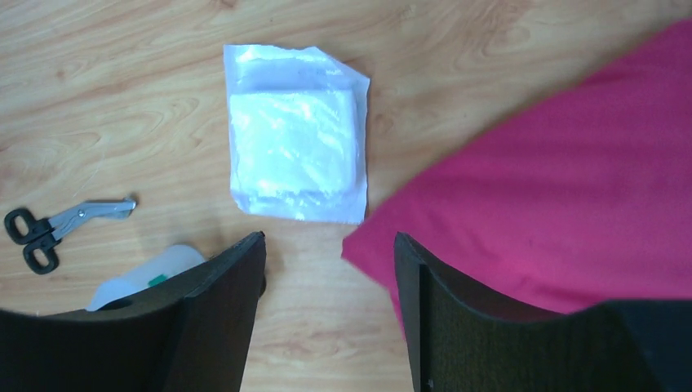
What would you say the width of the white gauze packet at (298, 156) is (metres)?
The white gauze packet at (298, 156): about 0.088 m.
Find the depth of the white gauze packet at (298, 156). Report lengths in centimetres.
Maybe 22.4 cm.
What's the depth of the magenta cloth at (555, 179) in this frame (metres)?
It's 0.172 m away.
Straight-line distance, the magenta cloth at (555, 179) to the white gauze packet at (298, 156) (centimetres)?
It comes to 14.4 cm.
